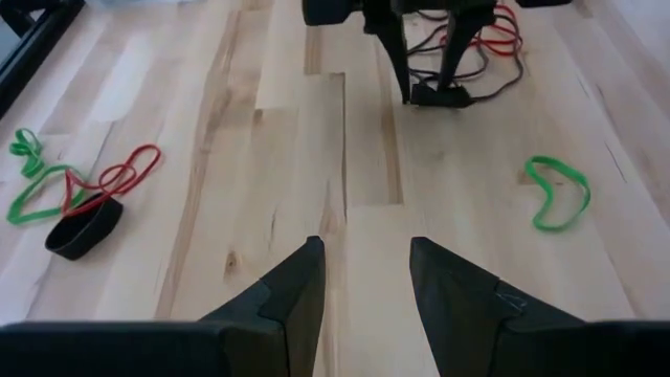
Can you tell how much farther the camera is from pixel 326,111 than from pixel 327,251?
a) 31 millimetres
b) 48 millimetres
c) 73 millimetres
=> c)
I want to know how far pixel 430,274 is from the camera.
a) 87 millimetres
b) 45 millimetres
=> a)
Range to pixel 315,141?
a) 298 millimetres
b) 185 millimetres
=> a)
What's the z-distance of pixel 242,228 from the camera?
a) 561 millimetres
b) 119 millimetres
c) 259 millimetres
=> c)
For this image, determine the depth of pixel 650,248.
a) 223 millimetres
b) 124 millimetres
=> a)
